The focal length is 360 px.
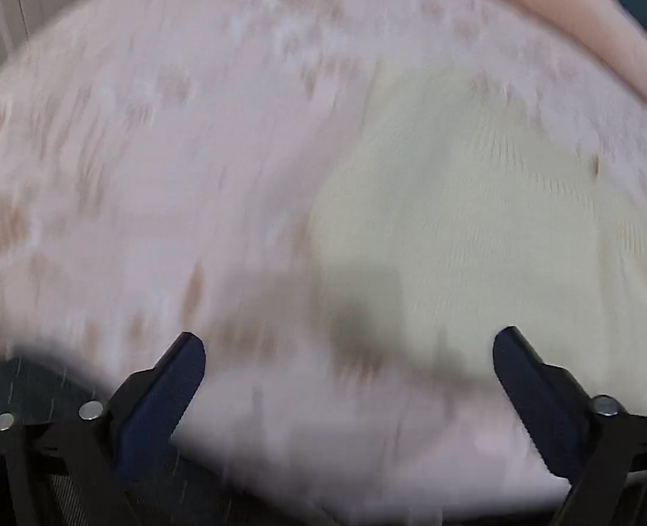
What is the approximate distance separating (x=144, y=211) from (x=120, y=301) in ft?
0.184

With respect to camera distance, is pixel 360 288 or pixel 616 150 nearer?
pixel 360 288

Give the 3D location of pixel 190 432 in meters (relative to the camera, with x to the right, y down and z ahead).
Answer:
(-0.070, 0.089, 0.166)

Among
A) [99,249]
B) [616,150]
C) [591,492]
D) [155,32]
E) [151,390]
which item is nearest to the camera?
[591,492]

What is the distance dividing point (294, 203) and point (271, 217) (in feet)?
0.061

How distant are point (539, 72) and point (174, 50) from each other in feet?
1.762

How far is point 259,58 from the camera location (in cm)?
28.1

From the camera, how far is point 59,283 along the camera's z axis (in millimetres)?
172

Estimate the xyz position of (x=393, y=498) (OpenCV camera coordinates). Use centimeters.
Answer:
(3.7, 13.8, 17.6)

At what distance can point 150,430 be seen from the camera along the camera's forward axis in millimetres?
75

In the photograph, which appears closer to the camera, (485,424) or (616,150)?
(485,424)

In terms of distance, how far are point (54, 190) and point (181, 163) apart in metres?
0.092

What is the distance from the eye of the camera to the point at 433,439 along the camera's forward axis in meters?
0.196

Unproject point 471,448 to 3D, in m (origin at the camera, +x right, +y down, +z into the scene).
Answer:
(0.092, 0.122, 0.198)

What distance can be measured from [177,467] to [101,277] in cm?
11.1

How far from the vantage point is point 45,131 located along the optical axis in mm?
198

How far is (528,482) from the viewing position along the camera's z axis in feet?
0.644

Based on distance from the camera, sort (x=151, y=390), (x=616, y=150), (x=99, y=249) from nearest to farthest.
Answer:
(x=151, y=390)
(x=99, y=249)
(x=616, y=150)

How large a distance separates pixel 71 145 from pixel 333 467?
26.3 cm

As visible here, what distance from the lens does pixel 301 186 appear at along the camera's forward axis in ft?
0.780

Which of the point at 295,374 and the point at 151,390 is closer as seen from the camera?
the point at 151,390

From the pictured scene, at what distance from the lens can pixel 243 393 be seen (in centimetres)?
18.1

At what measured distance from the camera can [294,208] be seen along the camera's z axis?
0.230m
